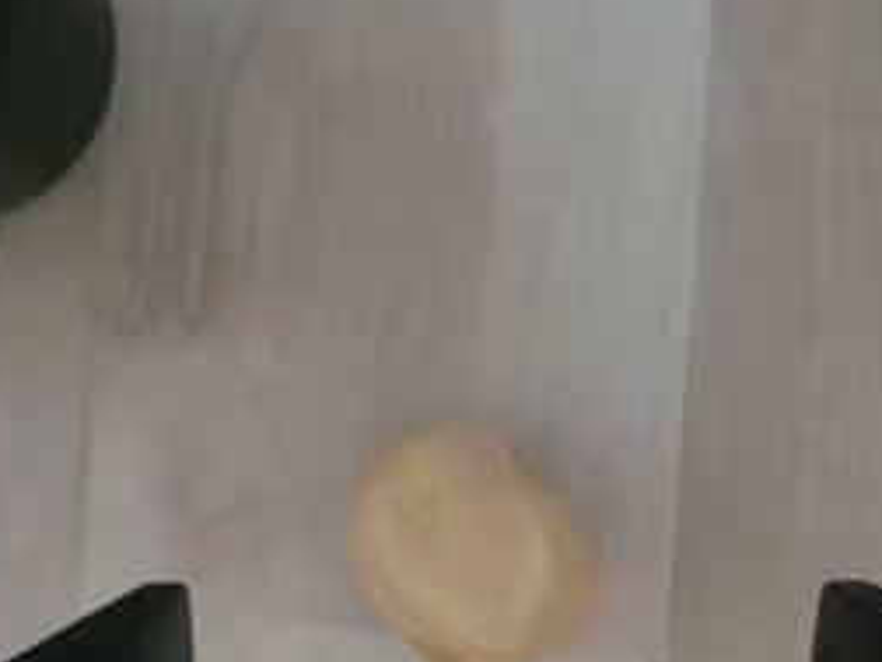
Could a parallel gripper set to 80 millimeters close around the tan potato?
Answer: Yes
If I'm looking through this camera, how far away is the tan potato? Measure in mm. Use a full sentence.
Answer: In camera coordinates, the tan potato has a depth of 224 millimeters.
